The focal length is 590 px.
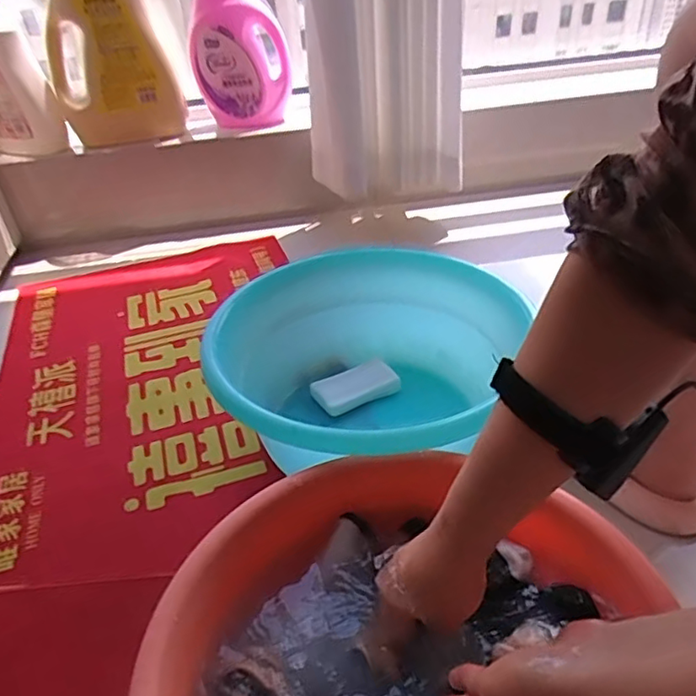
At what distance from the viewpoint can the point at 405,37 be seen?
1047 mm

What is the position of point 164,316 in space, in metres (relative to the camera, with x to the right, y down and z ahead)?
(-0.322, -0.054, 1.053)

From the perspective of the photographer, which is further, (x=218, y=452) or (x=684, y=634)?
(x=218, y=452)

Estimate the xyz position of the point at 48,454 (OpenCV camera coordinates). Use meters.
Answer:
(-0.395, 0.142, 0.778)

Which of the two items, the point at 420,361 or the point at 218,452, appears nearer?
the point at 218,452

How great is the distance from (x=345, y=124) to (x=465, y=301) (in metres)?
0.446

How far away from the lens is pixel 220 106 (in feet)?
4.209

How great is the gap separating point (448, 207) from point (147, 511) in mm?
944

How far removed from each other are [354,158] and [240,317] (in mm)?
514

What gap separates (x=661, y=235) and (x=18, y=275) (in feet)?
4.142

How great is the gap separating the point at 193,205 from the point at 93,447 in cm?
77.6

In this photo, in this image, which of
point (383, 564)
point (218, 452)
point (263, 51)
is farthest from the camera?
point (263, 51)

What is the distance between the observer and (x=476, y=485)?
369 mm

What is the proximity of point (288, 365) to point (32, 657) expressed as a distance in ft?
1.403

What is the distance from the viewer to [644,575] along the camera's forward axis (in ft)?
1.445

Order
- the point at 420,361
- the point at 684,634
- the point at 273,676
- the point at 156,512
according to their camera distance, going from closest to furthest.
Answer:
the point at 684,634, the point at 273,676, the point at 156,512, the point at 420,361

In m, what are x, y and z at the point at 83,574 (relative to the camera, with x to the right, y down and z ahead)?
(-0.275, 0.236, 0.606)

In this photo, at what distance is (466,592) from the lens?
1.332 ft

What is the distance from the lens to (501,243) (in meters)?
1.235

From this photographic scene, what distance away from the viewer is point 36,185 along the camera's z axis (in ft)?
4.330

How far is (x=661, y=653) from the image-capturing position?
272mm

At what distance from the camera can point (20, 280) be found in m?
1.208

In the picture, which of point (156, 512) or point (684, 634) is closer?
point (684, 634)
